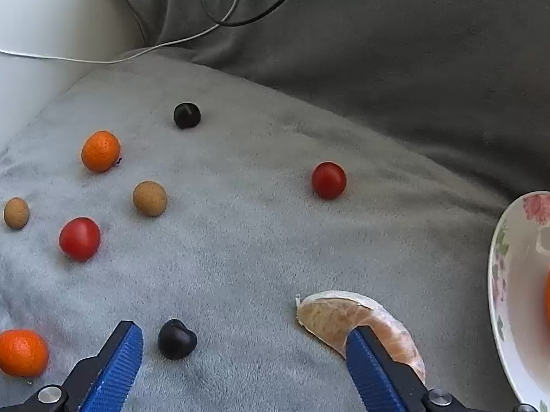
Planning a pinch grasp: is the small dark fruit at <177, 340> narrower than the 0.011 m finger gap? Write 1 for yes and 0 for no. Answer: 0
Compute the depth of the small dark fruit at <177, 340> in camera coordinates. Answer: Seen from the camera, the small dark fruit at <177, 340> lies at a depth of 18.7 cm.
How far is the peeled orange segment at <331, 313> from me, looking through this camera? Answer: In camera coordinates, the peeled orange segment at <331, 313> has a depth of 18.2 cm.
